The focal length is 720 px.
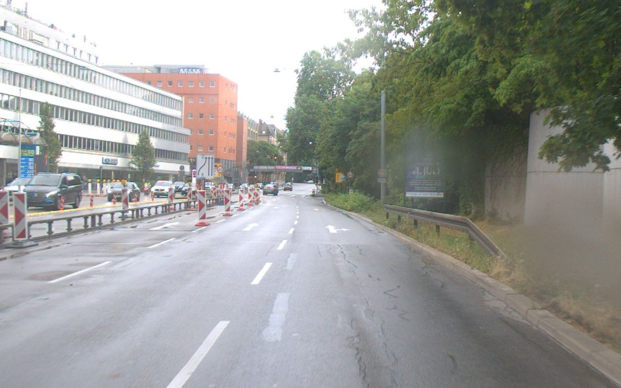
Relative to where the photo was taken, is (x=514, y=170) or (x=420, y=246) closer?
(x=420, y=246)

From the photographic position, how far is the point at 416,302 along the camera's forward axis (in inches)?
363

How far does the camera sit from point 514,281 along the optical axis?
10.3 m

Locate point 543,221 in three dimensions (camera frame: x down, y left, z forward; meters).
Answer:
(0.66, -5.71, 17.23)

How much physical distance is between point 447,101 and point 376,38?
5.31m

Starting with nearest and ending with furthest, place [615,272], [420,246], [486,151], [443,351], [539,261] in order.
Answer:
[443,351]
[615,272]
[539,261]
[420,246]
[486,151]

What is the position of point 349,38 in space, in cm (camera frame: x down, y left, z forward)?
(-473, -123, 2266)

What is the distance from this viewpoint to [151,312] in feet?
28.5

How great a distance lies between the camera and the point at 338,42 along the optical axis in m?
25.1

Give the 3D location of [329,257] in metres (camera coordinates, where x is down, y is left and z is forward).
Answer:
(1.28, -0.40, 15.08)

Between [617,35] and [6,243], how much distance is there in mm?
14453

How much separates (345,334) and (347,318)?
900mm

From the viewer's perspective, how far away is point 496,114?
21.8 metres

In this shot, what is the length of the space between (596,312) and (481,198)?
16.0 m

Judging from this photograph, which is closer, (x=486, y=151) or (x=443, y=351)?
(x=443, y=351)

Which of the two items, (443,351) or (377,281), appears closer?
(443,351)

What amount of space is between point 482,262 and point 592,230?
442 cm

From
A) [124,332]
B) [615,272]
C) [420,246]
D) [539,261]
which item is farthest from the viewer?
[420,246]

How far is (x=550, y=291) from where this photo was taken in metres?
9.16

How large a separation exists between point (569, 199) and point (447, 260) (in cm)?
408

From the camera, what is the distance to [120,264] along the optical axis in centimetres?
1384

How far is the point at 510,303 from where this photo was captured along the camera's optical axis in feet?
30.1

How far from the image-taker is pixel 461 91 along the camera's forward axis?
2166cm
